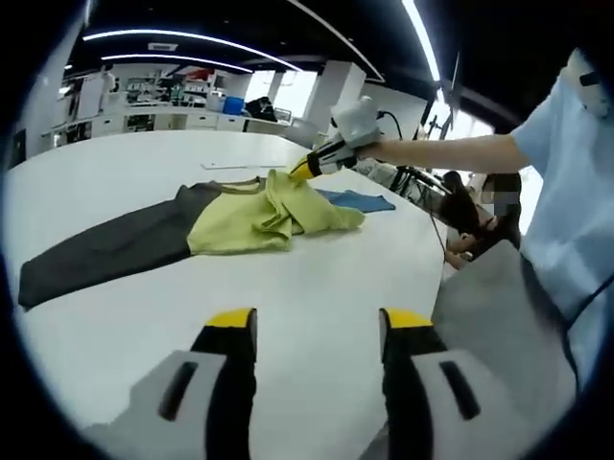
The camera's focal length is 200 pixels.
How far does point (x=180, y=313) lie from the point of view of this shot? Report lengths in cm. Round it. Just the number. 15
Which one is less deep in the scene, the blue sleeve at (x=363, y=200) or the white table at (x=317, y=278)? white table
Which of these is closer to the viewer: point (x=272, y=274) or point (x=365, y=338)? point (x=365, y=338)
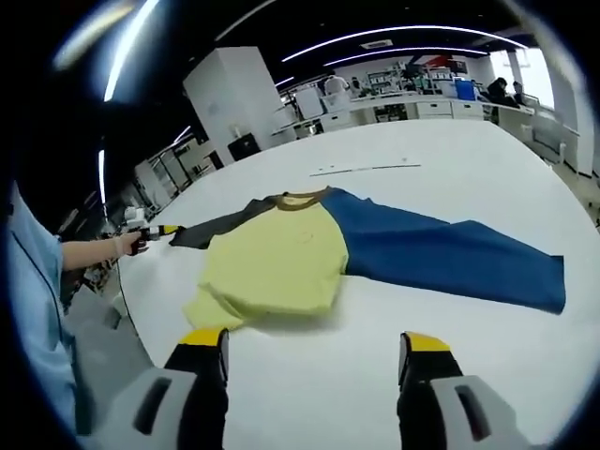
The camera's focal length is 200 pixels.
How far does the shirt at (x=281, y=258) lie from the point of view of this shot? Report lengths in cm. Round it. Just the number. 29
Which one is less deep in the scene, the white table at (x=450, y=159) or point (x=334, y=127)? white table at (x=450, y=159)
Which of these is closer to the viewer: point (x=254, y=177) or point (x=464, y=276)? point (x=464, y=276)
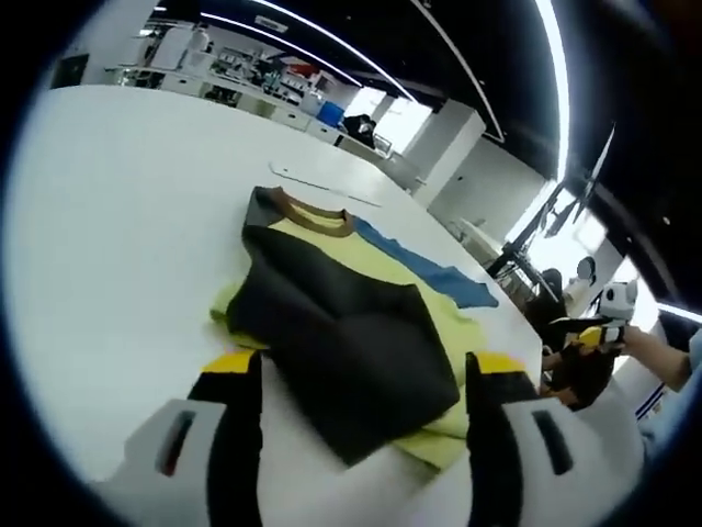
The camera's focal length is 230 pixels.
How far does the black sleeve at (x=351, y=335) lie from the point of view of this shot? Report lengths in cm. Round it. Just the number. 14
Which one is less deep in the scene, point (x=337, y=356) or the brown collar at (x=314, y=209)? point (x=337, y=356)
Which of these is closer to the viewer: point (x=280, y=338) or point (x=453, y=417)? point (x=280, y=338)
